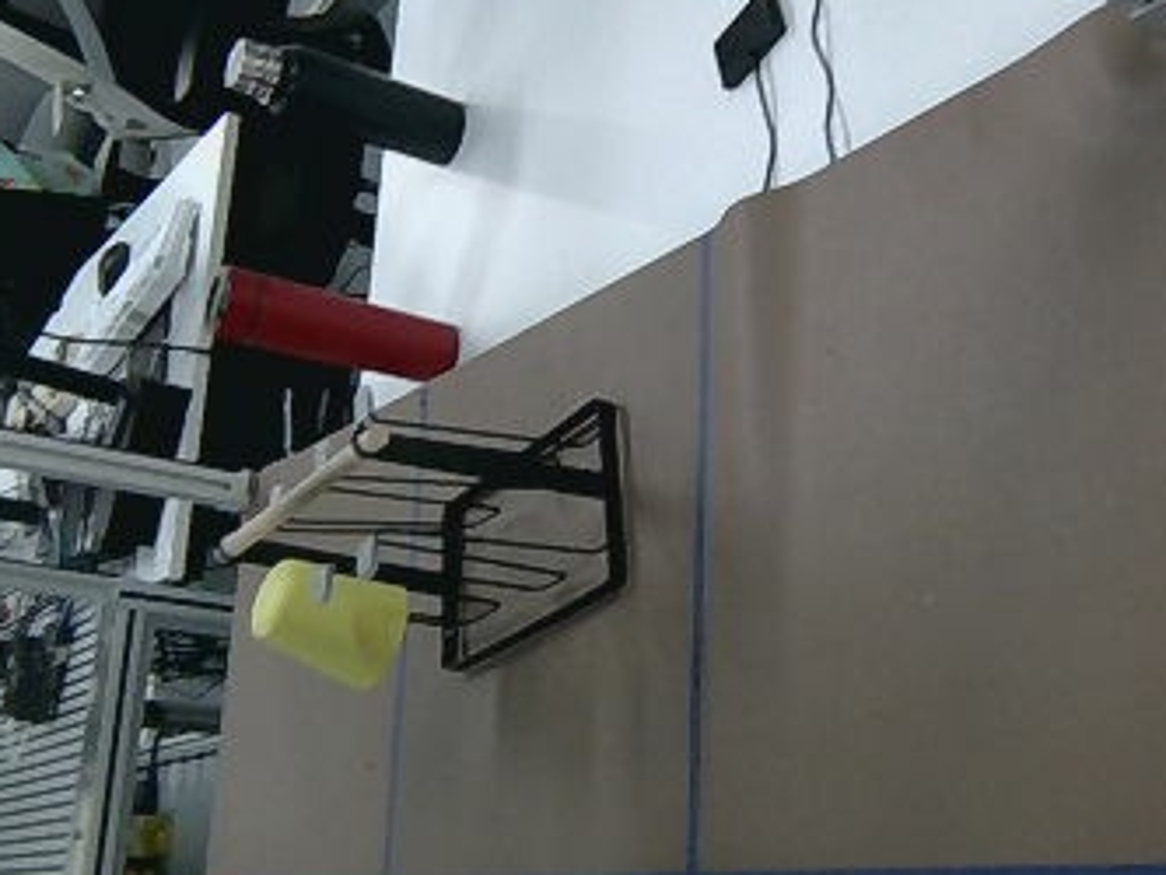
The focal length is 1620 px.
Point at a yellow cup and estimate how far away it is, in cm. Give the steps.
Location: (341, 624)
Edge pixels: (257, 597), (396, 644)
Size in the image = sqrt((396 - 257)^2 + (644 - 597)^2) = 147 px
Actual size ≈ 9.7 cm
Depth = focal length * actual size / size in the image = 1620 * 9.7 / 147 = 106.9 cm
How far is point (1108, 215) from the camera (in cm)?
76.5
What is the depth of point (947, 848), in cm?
78.5
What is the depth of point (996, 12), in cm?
94.5
